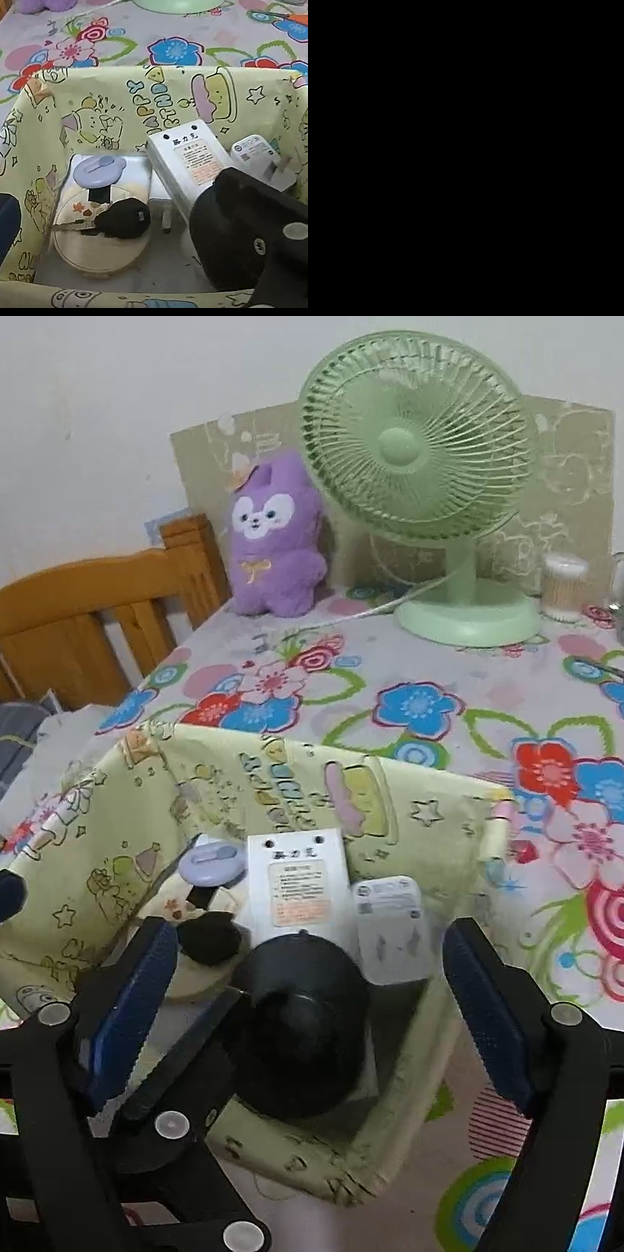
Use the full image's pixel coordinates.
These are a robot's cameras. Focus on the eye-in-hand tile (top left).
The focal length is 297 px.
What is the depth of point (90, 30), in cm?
46.0
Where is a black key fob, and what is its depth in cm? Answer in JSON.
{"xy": [125, 220], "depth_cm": 20.1}
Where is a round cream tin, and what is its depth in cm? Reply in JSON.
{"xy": [101, 244], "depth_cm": 19.5}
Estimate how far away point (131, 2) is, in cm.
52.8
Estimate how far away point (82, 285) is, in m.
0.182
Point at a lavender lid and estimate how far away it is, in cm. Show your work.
Location: (98, 169)
Opposite edges: (72, 173), (122, 171)
Apparent size = √((122 − 72)² + (173 − 171)²) = 50 px
True size ≈ 4.2 cm
Distance = focal length × true size ÷ apparent size = 297 × 4.2 ÷ 50 = 24.9 cm
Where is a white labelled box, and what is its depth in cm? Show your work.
Location: (190, 157)
Opposite edges: (162, 182), (222, 146)
Apparent size = √((222 − 162)² + (182 − 146)²) = 70 px
True size ≈ 4.8 cm
Distance = focal length × true size ÷ apparent size = 297 × 4.8 ÷ 70 = 20.4 cm
